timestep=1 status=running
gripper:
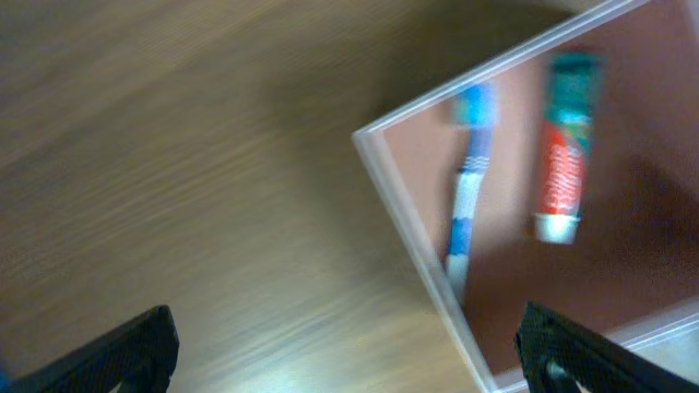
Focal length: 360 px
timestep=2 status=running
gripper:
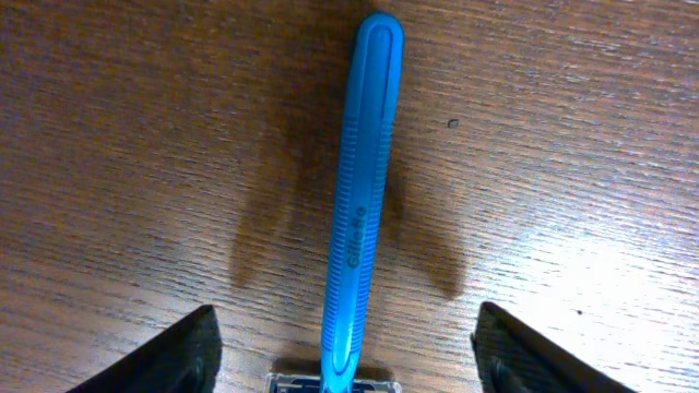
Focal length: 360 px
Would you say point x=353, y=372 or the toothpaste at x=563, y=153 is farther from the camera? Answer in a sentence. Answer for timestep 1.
I'd go with point x=353, y=372.
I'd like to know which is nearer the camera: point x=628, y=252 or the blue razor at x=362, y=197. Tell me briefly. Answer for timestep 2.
The blue razor at x=362, y=197, by the look of it.
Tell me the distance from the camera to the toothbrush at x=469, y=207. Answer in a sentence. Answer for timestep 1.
The toothbrush at x=469, y=207 sits about 29.7 cm away.
